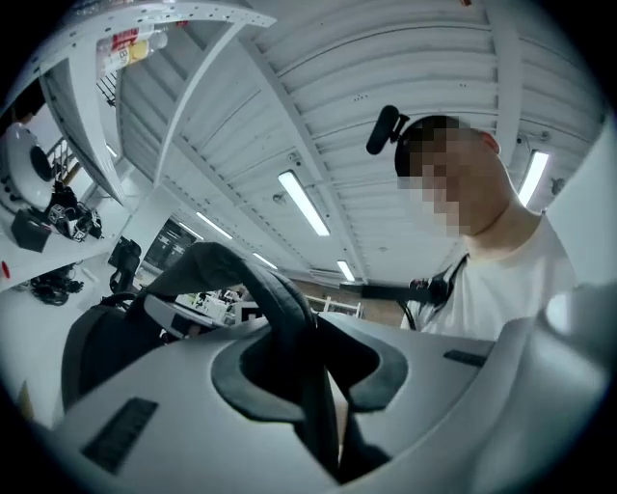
Please report the distance between the lens and the surface at (x=338, y=237). In feet, please. -> Roughly 9.8 ft.
How far do you reckon the surface at (x=311, y=220) is from the surface at (x=338, y=237), in feet? -> Close to 3.5 ft.
distance the surface at (x=323, y=172) and the surface at (x=308, y=203)
In feet, please. -> I'd say 1.4 ft.
Find the depth of the surface at (x=186, y=187). In feet, please. -> Approximately 9.7 ft.
Guess how far the surface at (x=323, y=172) is from the lens. In feet, please. -> About 5.3 ft from the camera.
